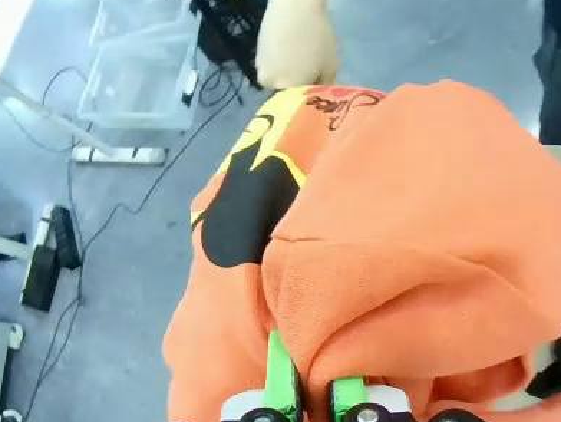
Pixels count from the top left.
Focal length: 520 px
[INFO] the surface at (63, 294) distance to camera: 206.6 centimeters.
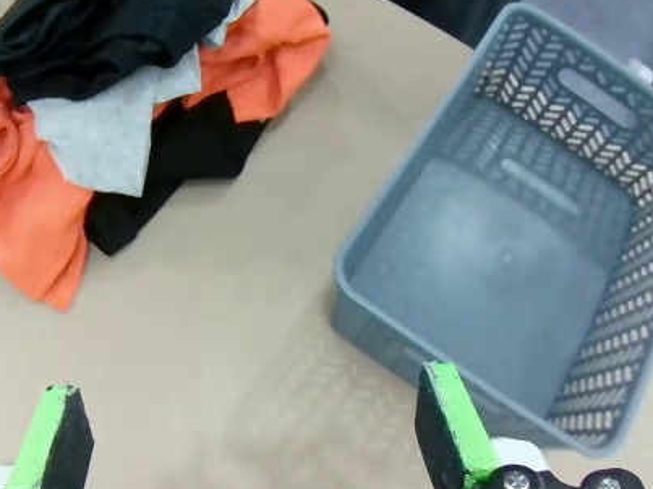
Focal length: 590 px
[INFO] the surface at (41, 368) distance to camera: 42.7 centimeters.
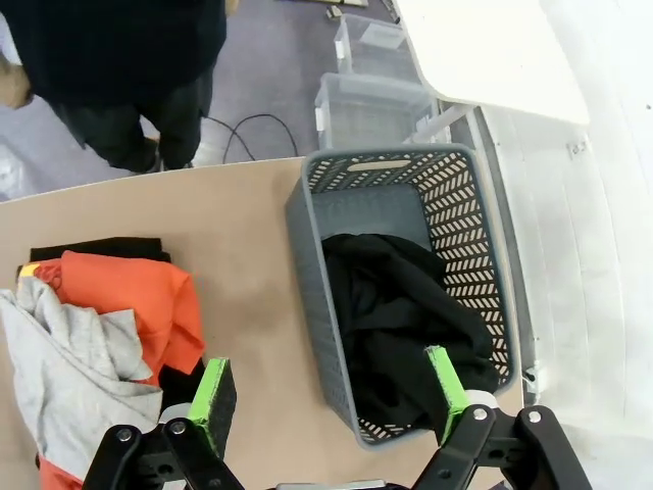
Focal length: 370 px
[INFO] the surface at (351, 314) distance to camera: 33.5 centimeters.
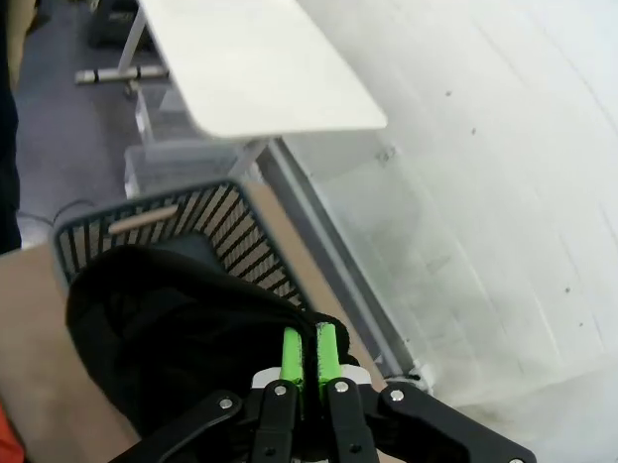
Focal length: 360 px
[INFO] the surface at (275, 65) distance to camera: 80.0 centimeters.
